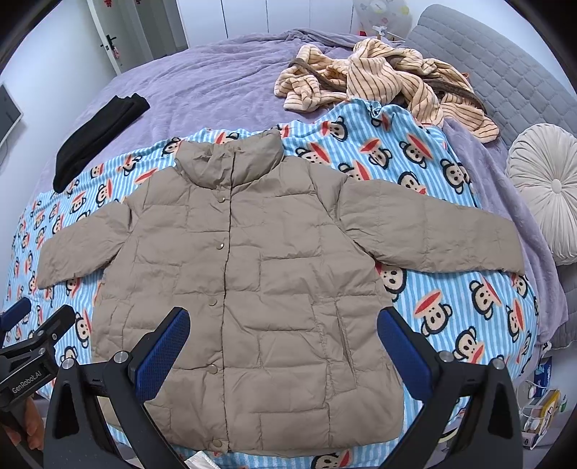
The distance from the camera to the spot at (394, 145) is 0.437 m.
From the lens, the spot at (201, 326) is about 0.293 m away.
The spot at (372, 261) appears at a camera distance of 0.338 m.
